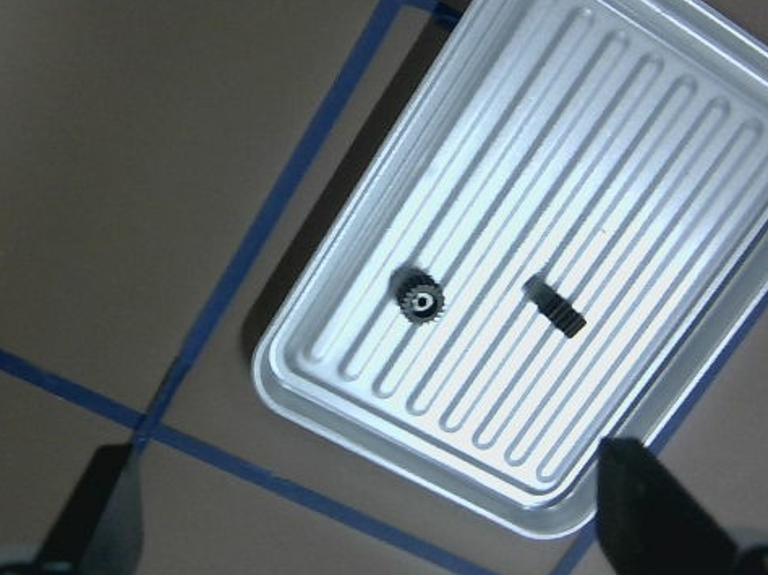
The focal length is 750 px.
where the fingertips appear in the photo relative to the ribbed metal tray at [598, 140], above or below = Below
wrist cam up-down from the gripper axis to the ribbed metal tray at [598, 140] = 5.9 centimetres up
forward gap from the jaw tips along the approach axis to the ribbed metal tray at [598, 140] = 19.6 centimetres
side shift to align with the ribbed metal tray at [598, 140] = 12.1 centimetres to the right
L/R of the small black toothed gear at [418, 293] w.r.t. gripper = Right
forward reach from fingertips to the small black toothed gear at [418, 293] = 18.9 centimetres
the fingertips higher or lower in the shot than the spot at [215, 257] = Lower
